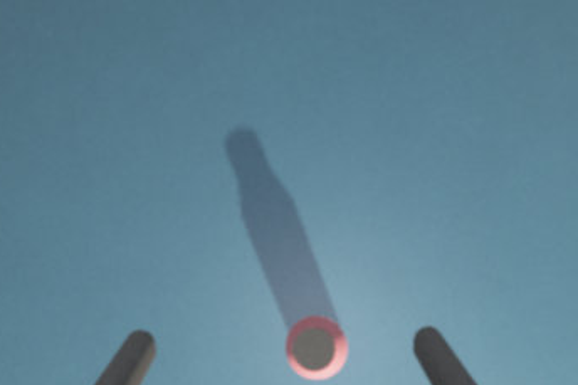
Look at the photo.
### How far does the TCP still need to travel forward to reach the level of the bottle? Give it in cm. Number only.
10.4

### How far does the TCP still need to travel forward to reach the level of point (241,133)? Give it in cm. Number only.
30.0

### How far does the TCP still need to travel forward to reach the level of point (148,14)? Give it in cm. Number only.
37.6

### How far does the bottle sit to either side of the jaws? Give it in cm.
right 2.1

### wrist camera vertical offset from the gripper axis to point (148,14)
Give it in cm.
up 19.4

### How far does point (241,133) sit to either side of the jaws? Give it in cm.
left 4.4

